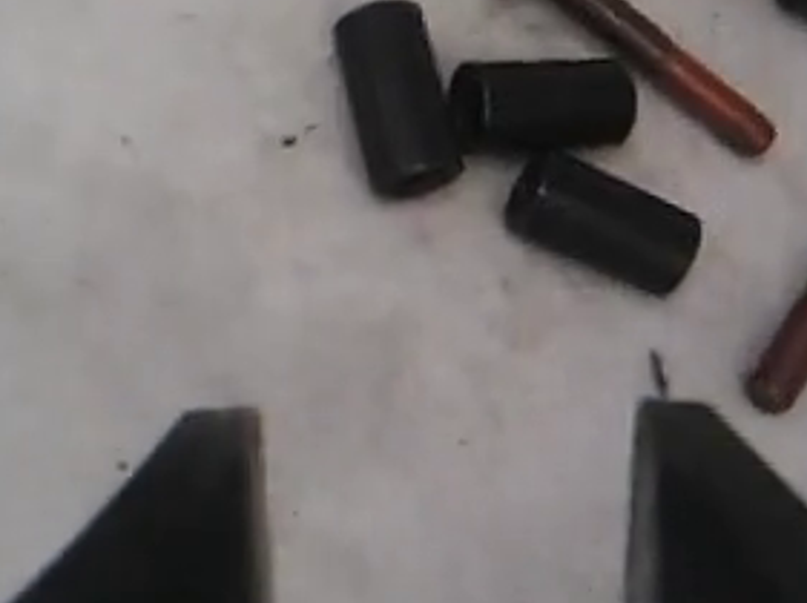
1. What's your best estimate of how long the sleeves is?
Around 3.2 cm
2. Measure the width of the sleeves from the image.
Around 1.5 cm
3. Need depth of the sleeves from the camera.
Around 23.9 cm
